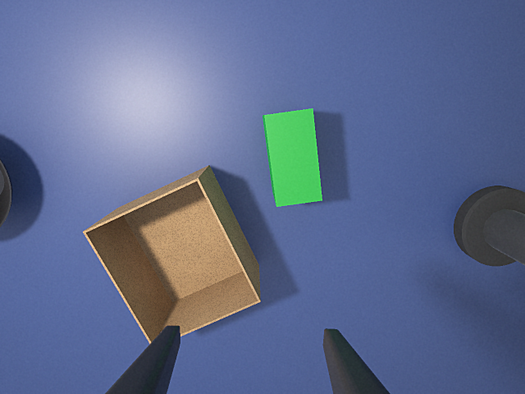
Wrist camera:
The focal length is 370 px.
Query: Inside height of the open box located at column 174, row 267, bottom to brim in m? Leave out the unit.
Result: 0.084
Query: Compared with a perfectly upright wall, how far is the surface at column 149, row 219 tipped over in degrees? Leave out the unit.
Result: 90
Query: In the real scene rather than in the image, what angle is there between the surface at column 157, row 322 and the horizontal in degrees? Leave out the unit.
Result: 90
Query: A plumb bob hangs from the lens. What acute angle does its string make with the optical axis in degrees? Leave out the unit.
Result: 13
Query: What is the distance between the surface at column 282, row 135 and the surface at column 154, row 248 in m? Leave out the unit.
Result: 0.201
